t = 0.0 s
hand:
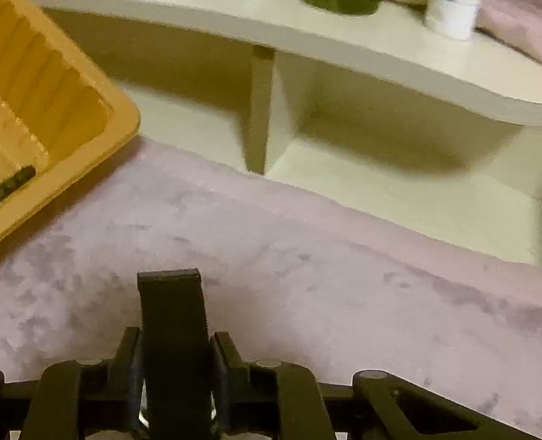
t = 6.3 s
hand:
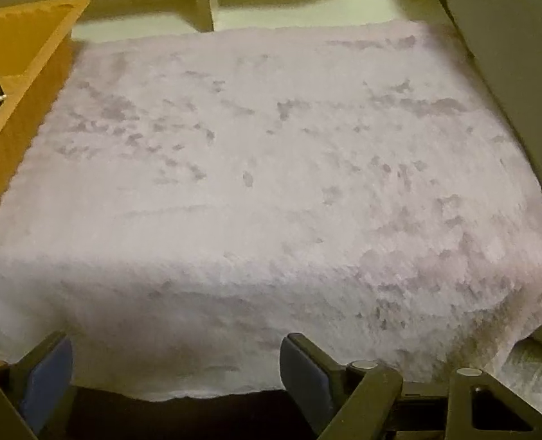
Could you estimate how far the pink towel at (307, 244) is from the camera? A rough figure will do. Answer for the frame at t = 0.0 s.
24 cm
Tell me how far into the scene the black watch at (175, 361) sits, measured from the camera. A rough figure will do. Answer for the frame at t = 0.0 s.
11 cm
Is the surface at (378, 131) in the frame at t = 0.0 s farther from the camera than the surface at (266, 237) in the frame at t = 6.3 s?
Yes
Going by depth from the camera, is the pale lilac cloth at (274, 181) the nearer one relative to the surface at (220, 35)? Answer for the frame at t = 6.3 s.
Yes
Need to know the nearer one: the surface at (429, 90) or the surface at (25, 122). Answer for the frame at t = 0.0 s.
The surface at (429, 90)
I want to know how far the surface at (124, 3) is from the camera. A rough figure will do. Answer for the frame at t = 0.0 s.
25 cm
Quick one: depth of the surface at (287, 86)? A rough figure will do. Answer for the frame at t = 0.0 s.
27 cm
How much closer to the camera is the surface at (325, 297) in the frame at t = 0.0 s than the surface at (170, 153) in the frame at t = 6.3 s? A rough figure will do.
9 cm
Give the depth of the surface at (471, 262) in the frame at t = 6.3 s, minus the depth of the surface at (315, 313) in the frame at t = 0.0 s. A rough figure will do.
4 cm
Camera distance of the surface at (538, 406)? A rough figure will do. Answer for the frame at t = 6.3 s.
30 cm
